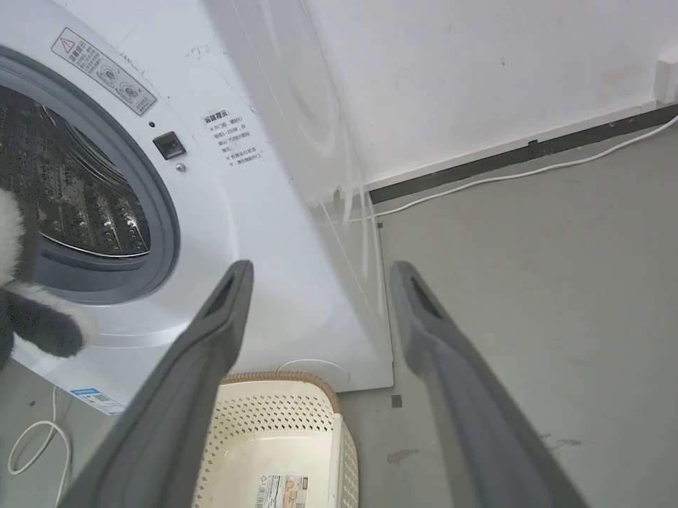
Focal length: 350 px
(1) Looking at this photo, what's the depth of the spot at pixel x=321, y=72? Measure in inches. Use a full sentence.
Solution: The distance from the camera to the spot at pixel x=321, y=72 is 24.1 inches.
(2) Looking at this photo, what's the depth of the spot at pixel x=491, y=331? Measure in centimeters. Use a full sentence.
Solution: The spot at pixel x=491, y=331 appears at a camera distance of 59.3 centimeters.
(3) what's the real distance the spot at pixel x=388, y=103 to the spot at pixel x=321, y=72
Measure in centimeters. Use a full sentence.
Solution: Between the spot at pixel x=388, y=103 and the spot at pixel x=321, y=72, the distance is 20.6 centimeters.
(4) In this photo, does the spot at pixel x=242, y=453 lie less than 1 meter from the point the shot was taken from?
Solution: Yep
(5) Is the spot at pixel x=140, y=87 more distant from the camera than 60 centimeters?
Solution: Nope
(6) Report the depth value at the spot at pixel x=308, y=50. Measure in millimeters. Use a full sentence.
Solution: From where the picture was taken, the spot at pixel x=308, y=50 is about 534 millimeters away.
